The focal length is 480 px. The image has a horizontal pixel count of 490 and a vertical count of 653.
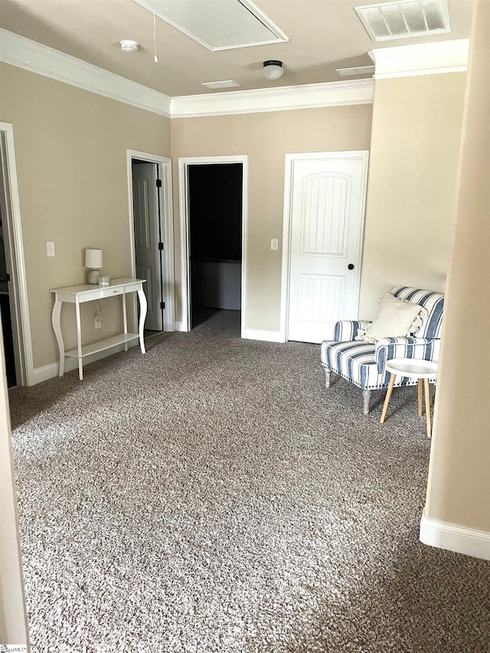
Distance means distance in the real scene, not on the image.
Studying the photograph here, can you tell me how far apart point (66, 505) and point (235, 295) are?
17.0 feet

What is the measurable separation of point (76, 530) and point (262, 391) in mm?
2028

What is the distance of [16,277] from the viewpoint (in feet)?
12.7

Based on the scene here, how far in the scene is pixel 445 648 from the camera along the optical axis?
5.39 ft

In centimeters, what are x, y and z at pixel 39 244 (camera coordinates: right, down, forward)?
(-173, -69, 402)

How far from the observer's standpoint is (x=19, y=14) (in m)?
3.16

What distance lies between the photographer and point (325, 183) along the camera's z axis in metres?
5.11

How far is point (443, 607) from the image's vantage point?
5.96 feet

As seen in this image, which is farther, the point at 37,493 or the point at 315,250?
the point at 315,250

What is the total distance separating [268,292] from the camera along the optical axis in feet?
18.2

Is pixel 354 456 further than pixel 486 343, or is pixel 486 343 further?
pixel 354 456

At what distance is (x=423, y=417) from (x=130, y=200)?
358 centimetres

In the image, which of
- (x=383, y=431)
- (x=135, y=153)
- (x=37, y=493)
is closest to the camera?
(x=37, y=493)

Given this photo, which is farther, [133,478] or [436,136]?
[436,136]

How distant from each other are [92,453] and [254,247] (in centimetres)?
324

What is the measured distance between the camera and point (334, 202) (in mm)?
5117

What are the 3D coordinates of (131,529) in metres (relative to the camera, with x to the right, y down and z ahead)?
(-0.53, 0.95, 2.25)

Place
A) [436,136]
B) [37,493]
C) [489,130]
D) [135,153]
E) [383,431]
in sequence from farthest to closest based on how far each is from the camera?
1. [135,153]
2. [436,136]
3. [383,431]
4. [37,493]
5. [489,130]

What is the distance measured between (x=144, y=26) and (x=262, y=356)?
120 inches

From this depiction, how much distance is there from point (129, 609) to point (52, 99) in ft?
12.7

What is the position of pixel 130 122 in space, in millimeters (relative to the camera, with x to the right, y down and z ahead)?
(-1182, -2112, 4949)

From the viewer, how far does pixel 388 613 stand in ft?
5.85

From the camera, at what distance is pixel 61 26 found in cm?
336
